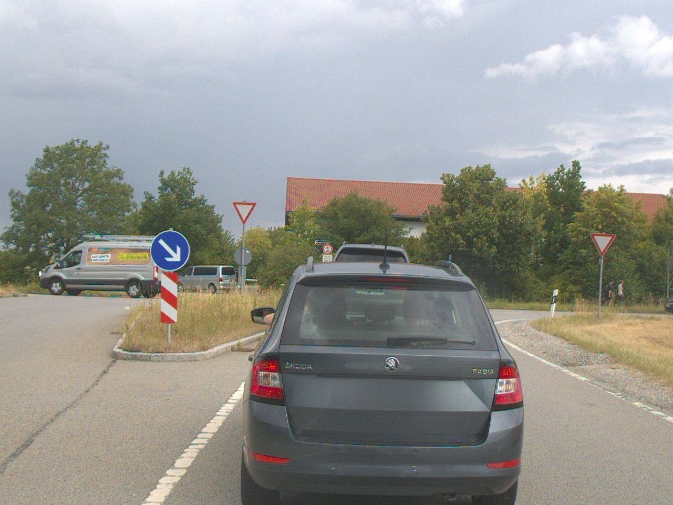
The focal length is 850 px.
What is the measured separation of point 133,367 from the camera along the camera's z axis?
11424 millimetres

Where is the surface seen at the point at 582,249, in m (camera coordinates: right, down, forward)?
(15.18, -0.19, 51.82)

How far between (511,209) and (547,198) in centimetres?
975

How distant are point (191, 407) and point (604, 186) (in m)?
50.1

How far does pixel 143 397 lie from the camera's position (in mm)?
9135

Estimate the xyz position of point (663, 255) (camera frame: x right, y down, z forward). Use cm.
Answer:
(2016, 19, 5165)

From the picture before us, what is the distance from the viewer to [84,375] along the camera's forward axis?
1062cm

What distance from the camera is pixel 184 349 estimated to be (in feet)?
41.8

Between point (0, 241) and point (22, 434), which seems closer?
point (22, 434)

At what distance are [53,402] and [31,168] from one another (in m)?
44.3

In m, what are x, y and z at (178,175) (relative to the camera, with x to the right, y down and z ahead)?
(-12.59, -5.85, 68.03)

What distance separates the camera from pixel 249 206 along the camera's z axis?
2874 cm

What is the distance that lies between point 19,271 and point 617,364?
42.1 meters

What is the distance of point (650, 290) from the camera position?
51.5 metres

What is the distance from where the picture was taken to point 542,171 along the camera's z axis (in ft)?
216

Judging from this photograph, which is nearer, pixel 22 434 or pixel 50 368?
pixel 22 434

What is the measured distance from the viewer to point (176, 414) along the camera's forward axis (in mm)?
8129

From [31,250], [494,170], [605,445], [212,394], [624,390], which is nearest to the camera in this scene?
[605,445]

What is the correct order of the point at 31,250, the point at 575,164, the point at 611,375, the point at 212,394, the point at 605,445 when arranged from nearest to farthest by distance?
the point at 605,445 → the point at 212,394 → the point at 611,375 → the point at 31,250 → the point at 575,164

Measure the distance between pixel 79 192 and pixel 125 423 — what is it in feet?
157

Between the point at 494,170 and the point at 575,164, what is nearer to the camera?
the point at 494,170

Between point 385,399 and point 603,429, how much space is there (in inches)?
174

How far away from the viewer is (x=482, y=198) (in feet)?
172
